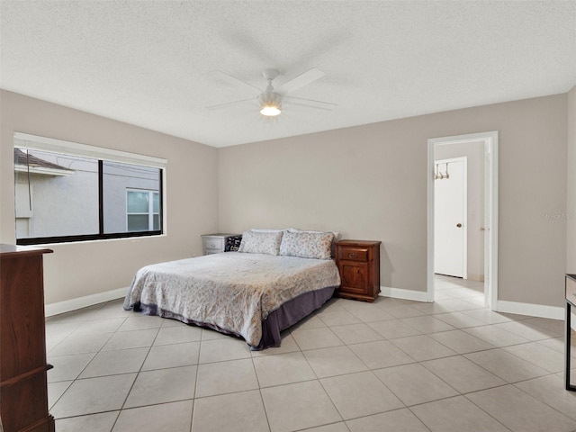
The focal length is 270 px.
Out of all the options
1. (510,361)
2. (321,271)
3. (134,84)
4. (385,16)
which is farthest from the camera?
(321,271)

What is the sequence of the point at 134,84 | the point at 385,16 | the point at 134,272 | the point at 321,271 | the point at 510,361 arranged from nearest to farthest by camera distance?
the point at 385,16 → the point at 510,361 → the point at 134,84 → the point at 321,271 → the point at 134,272

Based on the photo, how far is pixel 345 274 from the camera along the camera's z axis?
3.75 metres

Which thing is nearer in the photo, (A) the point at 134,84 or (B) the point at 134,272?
(A) the point at 134,84

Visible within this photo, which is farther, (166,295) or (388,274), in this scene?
(388,274)

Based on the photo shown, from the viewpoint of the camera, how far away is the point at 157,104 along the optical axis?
319cm

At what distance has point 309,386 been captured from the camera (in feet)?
6.12

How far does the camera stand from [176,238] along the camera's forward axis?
460 centimetres

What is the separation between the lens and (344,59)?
225cm

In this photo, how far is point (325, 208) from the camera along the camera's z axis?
14.2 feet

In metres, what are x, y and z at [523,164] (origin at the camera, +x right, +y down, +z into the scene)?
(2.76, -0.61, 3.12)

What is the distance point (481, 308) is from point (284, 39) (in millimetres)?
3751

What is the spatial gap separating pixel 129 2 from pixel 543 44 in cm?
297

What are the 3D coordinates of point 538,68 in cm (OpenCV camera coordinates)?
(227, -133, 241)

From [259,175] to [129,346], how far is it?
10.9 feet

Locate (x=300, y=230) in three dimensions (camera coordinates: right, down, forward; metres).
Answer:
(0.20, 0.25, 4.43)

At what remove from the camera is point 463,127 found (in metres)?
3.39

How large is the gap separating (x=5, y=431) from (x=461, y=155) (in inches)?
241

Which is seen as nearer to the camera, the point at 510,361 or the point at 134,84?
the point at 510,361

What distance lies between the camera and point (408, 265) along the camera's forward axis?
3705 millimetres

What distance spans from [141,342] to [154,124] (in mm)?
2977

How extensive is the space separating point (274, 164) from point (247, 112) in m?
1.40

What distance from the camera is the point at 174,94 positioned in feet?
9.55
